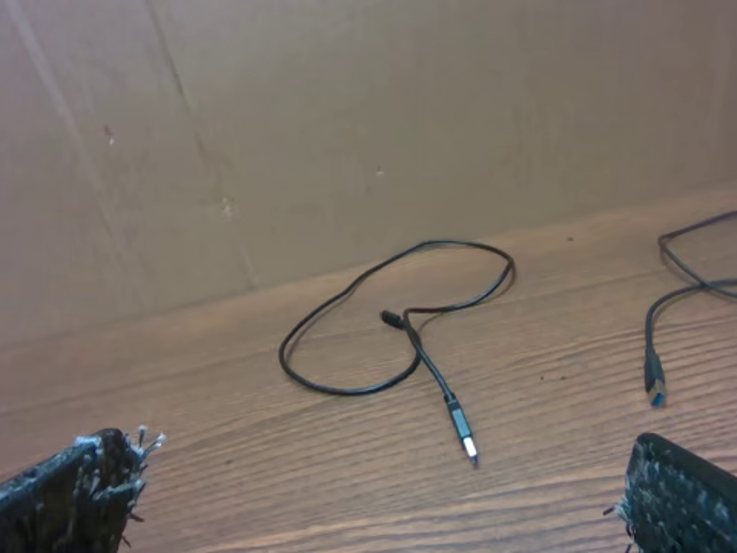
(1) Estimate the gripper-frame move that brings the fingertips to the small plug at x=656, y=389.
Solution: 18.0 centimeters to the right, 13.8 centimeters down, 20.1 centimeters forward
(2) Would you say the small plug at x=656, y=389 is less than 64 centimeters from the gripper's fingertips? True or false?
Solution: true
